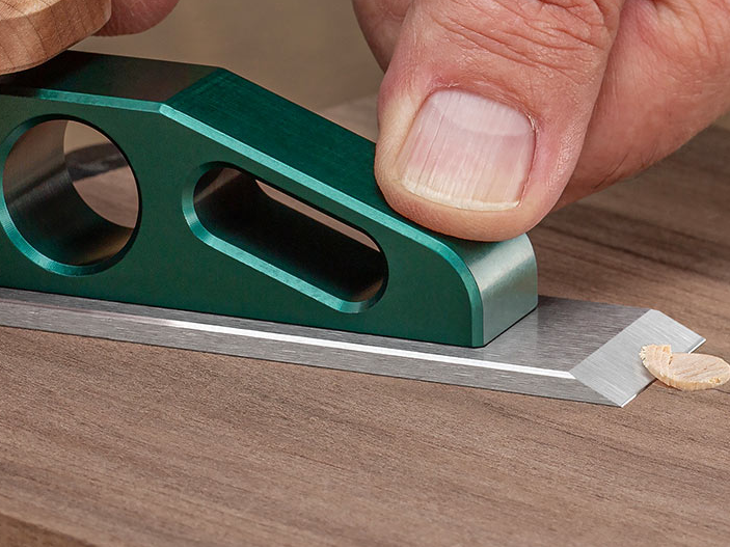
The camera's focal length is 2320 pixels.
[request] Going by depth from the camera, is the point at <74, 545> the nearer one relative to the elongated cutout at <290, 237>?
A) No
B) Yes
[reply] B
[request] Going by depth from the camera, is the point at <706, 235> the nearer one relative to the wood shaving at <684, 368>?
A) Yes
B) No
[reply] B
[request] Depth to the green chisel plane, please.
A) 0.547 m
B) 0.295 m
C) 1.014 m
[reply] B
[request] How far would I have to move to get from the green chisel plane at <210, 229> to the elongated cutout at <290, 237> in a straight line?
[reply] 0.014 m
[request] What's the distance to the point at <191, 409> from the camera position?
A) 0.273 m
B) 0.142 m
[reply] A
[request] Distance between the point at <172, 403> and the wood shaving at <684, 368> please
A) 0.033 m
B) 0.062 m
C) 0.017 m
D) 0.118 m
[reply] B
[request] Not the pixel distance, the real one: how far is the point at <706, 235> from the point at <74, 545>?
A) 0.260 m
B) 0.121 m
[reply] B
